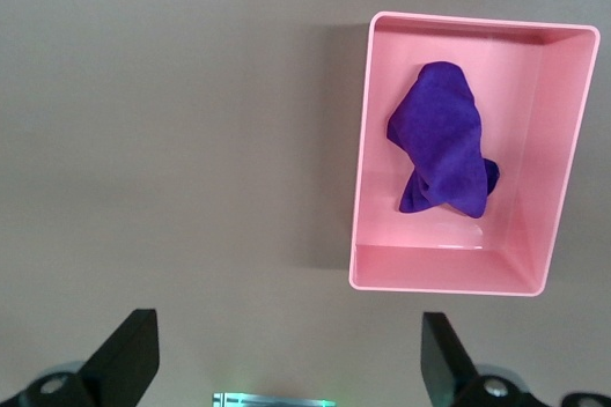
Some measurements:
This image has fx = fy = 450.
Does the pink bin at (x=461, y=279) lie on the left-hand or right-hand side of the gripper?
Hmm, right.

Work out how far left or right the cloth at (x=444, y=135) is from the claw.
That's 0.162 metres right.

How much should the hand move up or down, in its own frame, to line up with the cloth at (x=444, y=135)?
Estimate: 0.043 metres up.

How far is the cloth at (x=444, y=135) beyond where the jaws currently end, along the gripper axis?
Something like 0.393 metres.

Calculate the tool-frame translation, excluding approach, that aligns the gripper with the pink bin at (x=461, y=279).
Go 0.187 metres right and 0.138 metres down.

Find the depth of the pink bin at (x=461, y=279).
Roughly 0.563 metres.

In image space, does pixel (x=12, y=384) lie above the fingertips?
No.

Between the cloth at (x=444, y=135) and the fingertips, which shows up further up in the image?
In the image, the cloth at (x=444, y=135) appears further up.

